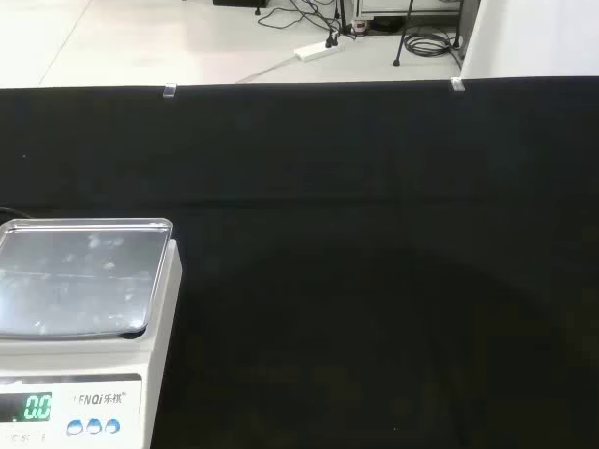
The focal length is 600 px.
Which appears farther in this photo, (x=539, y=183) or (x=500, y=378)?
(x=539, y=183)

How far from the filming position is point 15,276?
59.5 centimetres

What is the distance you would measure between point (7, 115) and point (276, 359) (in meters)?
0.634

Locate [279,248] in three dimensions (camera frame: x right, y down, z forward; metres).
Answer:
(-0.024, 0.029, 0.730)

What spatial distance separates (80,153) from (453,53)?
2624 millimetres

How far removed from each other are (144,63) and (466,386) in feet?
9.090

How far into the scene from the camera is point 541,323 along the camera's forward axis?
645 mm

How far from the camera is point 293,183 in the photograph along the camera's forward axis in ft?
2.719

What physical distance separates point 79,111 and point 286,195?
39.4cm

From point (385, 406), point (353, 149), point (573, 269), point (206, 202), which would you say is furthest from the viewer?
point (353, 149)

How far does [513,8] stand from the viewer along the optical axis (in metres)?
1.984

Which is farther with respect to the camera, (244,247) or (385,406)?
(244,247)

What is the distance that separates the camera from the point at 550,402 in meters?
0.573

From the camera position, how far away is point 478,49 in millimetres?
2328

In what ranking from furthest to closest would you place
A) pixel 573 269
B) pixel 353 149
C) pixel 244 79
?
pixel 244 79, pixel 353 149, pixel 573 269

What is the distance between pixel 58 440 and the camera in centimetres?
50.2

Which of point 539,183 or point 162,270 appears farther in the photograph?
point 539,183

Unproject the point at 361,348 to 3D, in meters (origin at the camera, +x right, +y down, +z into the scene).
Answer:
(0.064, 0.128, 0.617)

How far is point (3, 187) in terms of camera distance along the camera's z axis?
32.01 inches

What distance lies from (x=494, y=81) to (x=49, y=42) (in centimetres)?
277.4

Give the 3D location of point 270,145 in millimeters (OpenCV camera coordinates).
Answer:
(-43, -118, 897)

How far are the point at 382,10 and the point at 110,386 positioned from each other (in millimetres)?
2944

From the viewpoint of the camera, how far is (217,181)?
2.726ft
